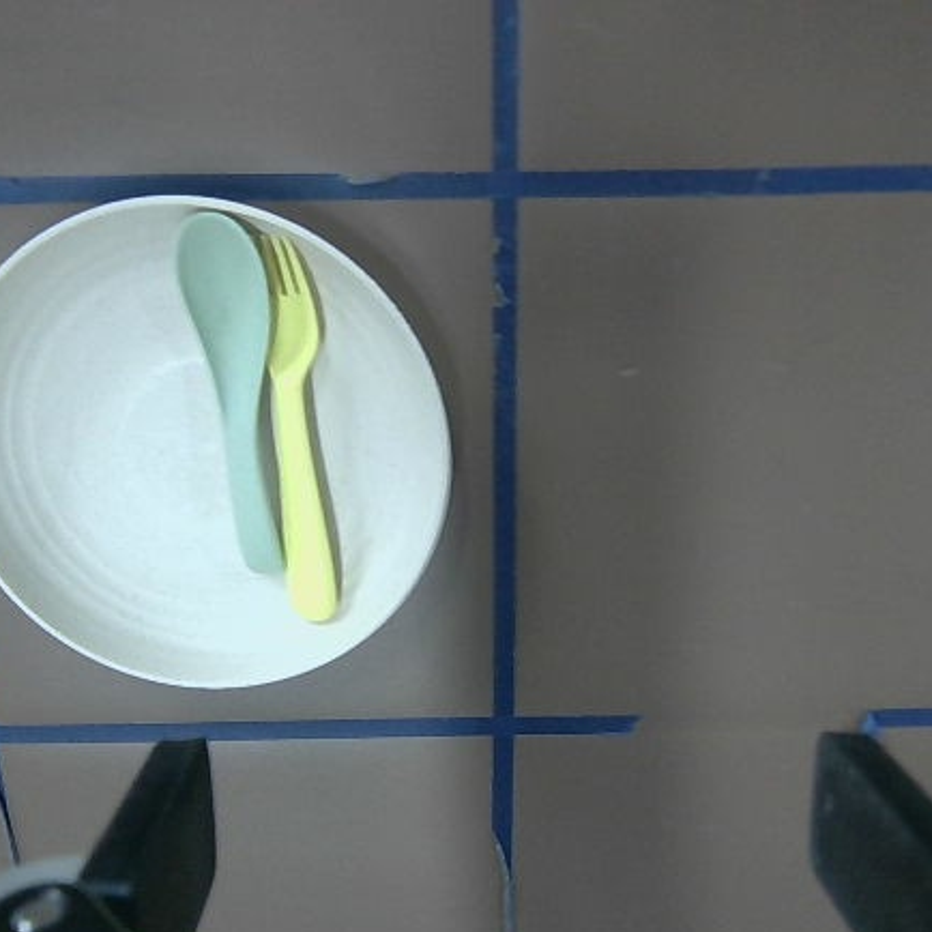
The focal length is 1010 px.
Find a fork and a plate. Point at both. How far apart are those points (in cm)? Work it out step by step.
Fork: pixel (314, 589), depth ≈ 42.1 cm
Plate: pixel (80, 417), depth ≈ 41.4 cm
Gap across the image ≈ 11.9 cm
Depth gap = 42.1 - 41.4 = 0.7 cm
Straight-line distance = √(gap across the image² + depth gap²) = √(11.9² + 0.7²) = 11.9 cm
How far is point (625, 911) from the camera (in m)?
0.502
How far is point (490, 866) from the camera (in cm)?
49.2
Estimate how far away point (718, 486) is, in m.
0.427
